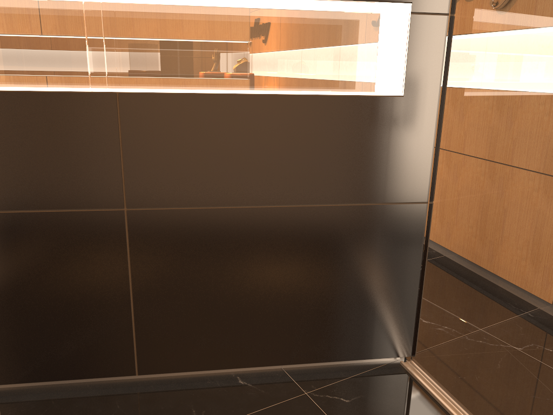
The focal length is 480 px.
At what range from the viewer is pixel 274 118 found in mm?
2170

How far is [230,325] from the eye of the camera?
2.43 m

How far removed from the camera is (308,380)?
8.22 feet

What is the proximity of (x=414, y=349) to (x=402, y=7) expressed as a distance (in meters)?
1.73

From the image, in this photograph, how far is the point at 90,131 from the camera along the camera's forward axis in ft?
6.79

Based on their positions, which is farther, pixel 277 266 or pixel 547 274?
pixel 277 266

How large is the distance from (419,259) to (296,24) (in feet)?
4.31

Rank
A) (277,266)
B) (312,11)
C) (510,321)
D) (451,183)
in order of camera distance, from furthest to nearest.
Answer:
(277,266) → (451,183) → (312,11) → (510,321)

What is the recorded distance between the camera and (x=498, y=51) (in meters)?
1.89

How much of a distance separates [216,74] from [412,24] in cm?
91

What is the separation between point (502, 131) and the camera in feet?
6.24

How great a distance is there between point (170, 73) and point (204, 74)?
15 centimetres

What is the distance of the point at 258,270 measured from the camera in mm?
2365

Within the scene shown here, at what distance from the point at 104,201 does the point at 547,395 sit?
1.97m

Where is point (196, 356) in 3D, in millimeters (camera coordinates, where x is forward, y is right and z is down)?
(2448, -407, 763)

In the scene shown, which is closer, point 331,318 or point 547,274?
point 547,274

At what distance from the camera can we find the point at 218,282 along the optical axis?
2351 millimetres

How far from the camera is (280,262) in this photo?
7.77 ft

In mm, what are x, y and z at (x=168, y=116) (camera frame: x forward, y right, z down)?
(2100, -472, -397)

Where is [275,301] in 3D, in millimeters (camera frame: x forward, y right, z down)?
(2425, -4, 477)

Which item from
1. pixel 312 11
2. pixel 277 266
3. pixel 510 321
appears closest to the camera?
pixel 510 321

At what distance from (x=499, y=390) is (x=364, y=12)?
172cm

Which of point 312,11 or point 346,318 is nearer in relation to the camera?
point 312,11
